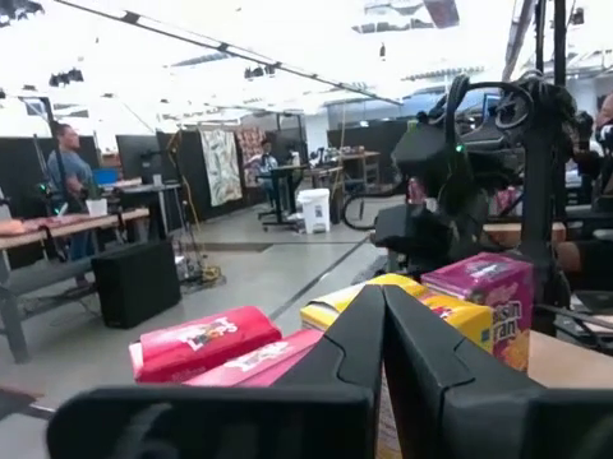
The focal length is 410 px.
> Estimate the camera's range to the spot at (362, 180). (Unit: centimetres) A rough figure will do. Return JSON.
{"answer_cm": 582}
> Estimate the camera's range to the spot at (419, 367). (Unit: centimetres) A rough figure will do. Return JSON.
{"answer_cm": 7}
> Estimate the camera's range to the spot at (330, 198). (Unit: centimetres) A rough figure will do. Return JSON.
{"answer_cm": 593}
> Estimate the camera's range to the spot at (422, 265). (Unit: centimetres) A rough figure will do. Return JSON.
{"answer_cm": 37}
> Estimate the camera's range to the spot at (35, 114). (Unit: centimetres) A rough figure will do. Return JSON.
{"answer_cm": 442}
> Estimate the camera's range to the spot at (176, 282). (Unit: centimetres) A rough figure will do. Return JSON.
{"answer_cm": 363}
